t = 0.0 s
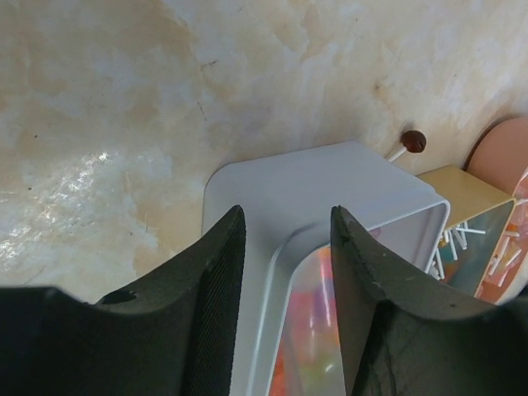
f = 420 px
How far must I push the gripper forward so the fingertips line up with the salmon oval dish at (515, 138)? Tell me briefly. Close to 13.0 cm.
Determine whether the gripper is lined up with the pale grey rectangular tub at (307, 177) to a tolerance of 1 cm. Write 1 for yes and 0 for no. 0
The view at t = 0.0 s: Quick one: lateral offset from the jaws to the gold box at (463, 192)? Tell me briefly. Estimate: 11.8 cm to the right.
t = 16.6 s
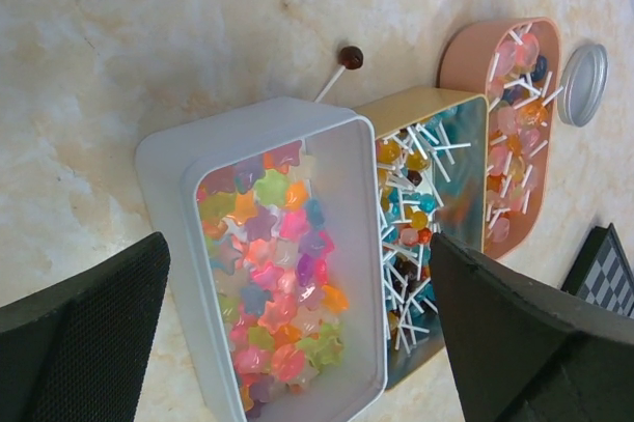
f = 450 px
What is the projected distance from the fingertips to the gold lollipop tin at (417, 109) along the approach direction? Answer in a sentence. I'd say 12.8 cm.
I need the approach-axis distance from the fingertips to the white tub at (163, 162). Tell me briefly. Around 4.8 cm forward.
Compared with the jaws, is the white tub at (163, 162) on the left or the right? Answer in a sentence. I'm going with left.
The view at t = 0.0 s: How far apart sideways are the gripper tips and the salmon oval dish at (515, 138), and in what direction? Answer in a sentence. That's 16.7 cm to the right.
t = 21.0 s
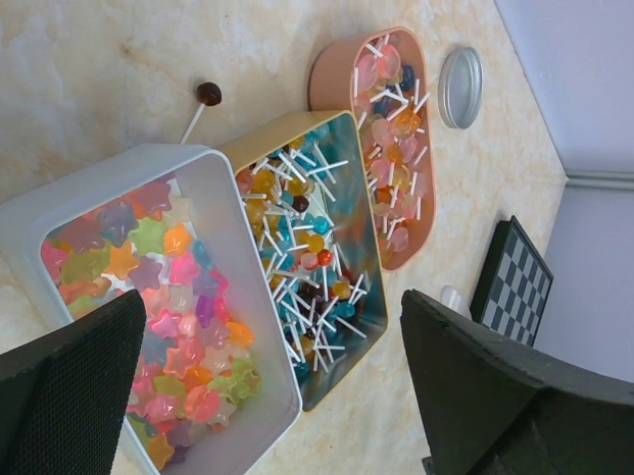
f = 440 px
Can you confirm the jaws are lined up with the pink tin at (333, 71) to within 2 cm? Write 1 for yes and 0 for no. 0
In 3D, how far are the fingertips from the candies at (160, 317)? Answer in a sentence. I'd put it at 13.5 cm.
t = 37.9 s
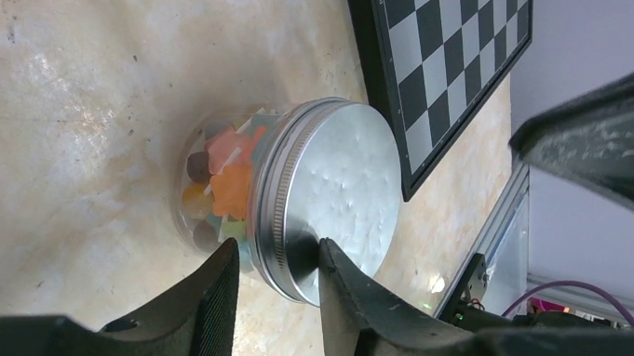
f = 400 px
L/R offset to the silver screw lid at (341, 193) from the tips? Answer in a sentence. My estimate is 2.4 cm to the right.
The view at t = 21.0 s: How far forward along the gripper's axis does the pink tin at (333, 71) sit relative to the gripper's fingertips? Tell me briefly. 20.7 cm or so.
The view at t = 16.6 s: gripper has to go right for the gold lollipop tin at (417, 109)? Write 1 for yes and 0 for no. 1
